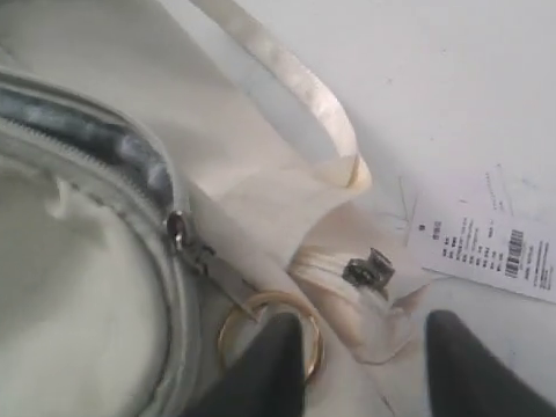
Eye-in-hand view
how far to the zipper teeth near [16, 130] from the fingertips
(Unit: centimeters) Leave out the unit.
=> 11.4
